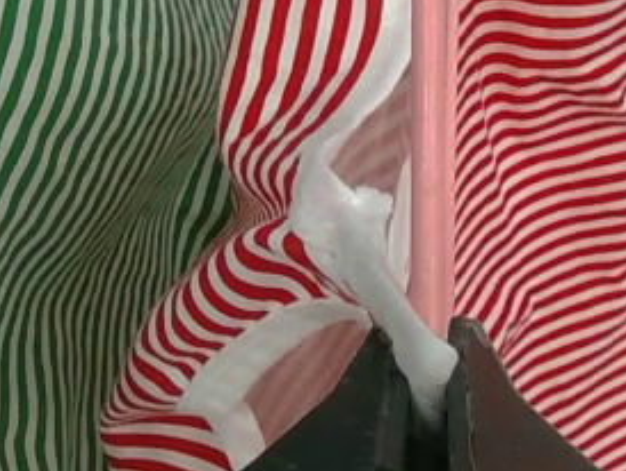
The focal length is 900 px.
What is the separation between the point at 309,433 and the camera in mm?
95

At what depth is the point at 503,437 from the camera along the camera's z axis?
0.091m

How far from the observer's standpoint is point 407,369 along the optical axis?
0.116m

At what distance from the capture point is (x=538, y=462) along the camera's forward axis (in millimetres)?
84
